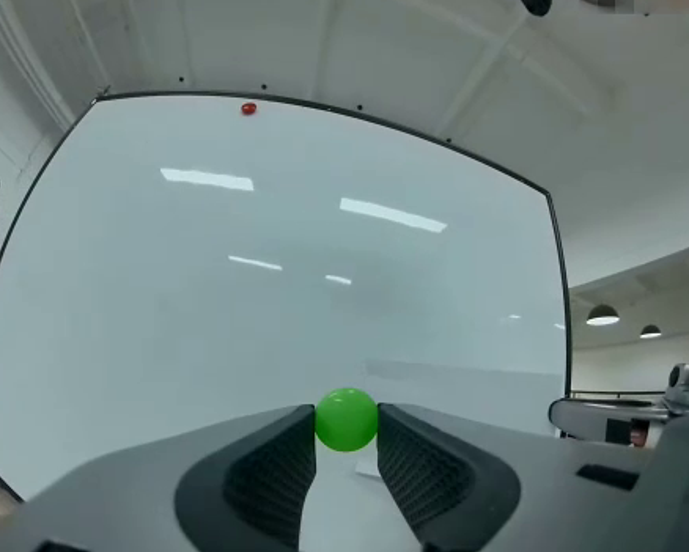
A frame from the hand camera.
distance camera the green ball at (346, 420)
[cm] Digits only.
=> 10.0
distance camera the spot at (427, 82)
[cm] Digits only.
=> 192.2
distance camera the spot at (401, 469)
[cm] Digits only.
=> 8.0
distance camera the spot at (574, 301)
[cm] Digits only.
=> 290.2
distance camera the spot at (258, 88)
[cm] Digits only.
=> 221.8
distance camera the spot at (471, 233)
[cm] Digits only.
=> 37.5
